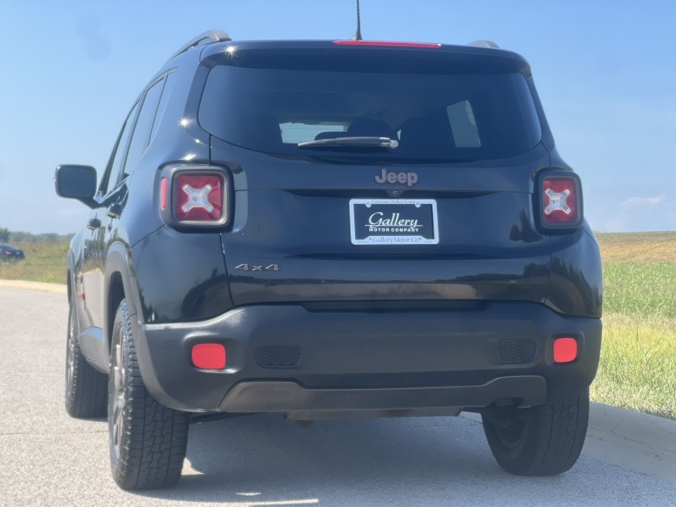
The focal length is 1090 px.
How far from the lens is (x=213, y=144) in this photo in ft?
14.6

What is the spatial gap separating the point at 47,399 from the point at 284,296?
169 inches

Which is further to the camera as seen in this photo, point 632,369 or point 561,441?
point 632,369

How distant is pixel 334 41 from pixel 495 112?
78cm

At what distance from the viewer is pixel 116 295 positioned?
525 cm

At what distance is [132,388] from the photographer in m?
4.66

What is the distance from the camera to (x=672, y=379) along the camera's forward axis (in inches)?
310

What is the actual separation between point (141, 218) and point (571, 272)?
1.85m

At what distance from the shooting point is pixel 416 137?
15.2 ft

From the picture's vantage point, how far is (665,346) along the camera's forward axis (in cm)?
990

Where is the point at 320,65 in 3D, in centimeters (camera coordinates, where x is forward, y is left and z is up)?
(463, 7, 80)

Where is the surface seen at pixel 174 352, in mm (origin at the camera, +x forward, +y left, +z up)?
(4363, 656, -395)

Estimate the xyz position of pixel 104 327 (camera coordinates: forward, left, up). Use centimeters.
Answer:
(538, 115, -37)

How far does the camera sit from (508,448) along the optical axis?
5493 mm

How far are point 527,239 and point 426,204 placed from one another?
462 millimetres

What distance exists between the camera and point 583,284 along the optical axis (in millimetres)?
4656

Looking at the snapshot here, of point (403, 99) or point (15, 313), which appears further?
point (15, 313)

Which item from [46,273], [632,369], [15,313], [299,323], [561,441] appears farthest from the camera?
[46,273]

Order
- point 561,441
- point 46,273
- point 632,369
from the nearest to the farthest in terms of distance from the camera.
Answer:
point 561,441, point 632,369, point 46,273

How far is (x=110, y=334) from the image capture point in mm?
5395

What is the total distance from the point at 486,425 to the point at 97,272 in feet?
7.28

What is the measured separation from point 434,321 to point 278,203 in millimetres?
788
